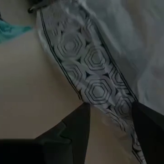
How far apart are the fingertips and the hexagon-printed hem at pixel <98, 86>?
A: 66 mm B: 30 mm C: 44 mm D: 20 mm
D
